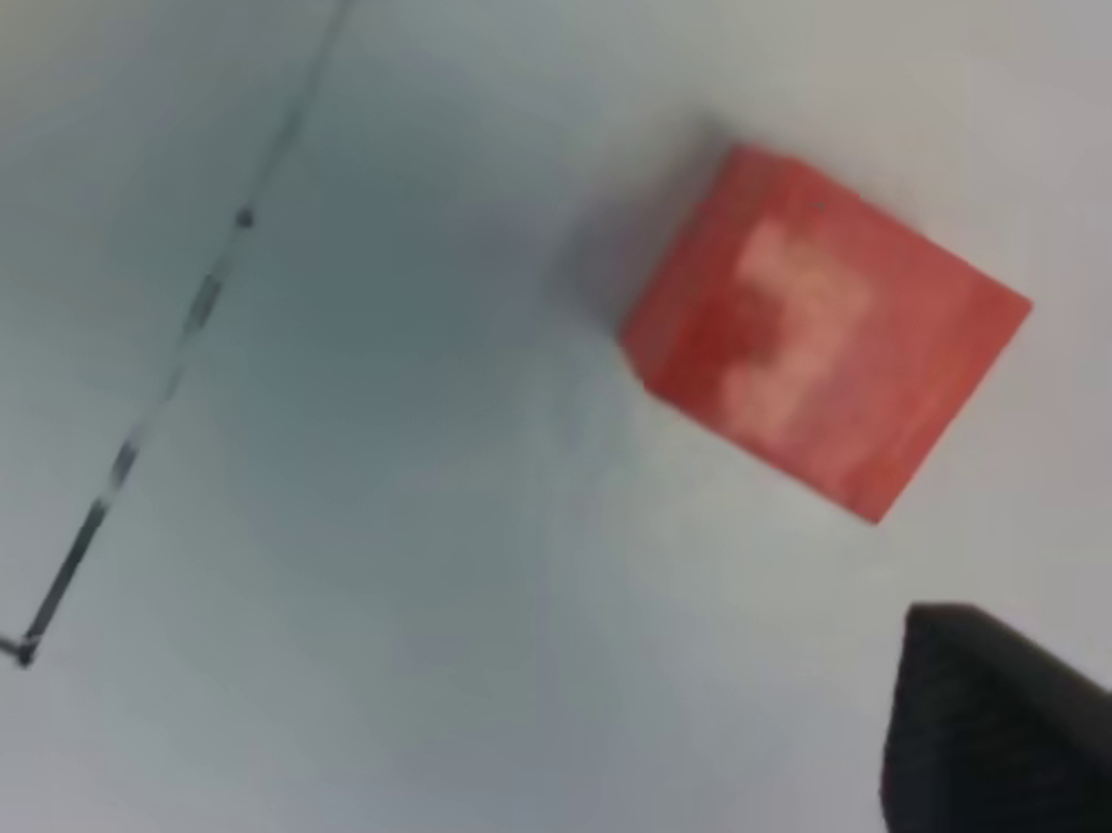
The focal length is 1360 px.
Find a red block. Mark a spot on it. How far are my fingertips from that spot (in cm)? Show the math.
Where the fingertips would meet: pixel (441, 652), depth ≈ 12.4 cm
Red block: pixel (813, 332), depth ≈ 20.3 cm
Ahead = object depth − fingertip depth = 20.3 − 12.4 = 7.9 cm
Right of the fingertips ≈ 5.7 cm
Down from the fingertips ≈ -2.8 cm
Distance = √(ahead² + right² + down²) = √(7.9² + 5.7² + (-2.8)²) = 10.1 cm
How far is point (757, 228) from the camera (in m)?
0.203
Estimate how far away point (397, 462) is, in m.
0.248
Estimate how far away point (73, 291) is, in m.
0.244
